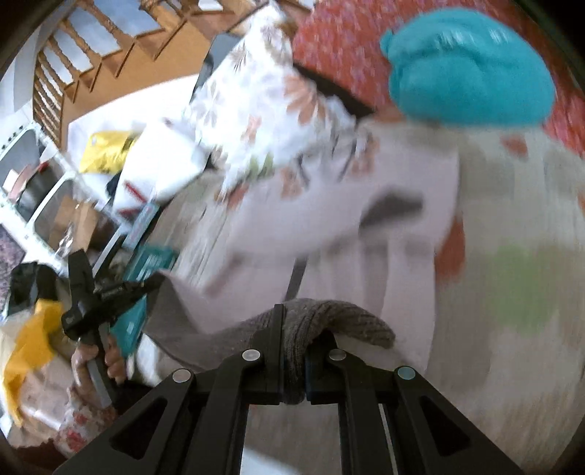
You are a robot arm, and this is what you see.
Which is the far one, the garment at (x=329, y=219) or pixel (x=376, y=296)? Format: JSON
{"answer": "garment at (x=329, y=219)"}
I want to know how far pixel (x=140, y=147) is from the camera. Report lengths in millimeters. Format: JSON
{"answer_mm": 683}
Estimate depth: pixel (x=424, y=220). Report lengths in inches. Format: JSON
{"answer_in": 9.5}
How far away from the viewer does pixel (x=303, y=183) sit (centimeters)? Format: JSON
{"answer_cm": 44.4}
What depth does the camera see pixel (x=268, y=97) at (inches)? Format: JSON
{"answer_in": 18.0}
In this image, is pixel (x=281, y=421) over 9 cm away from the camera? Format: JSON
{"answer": true}
